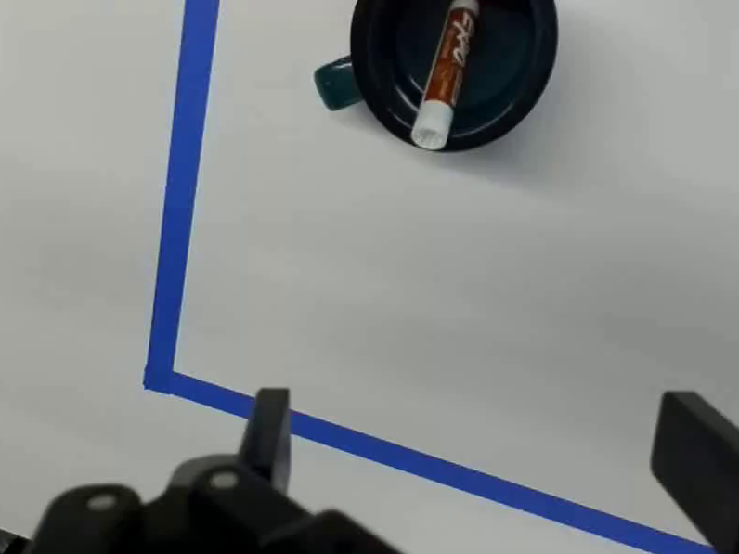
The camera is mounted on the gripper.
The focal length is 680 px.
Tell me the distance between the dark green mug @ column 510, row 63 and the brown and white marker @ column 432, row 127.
Approx. 9.7 cm.

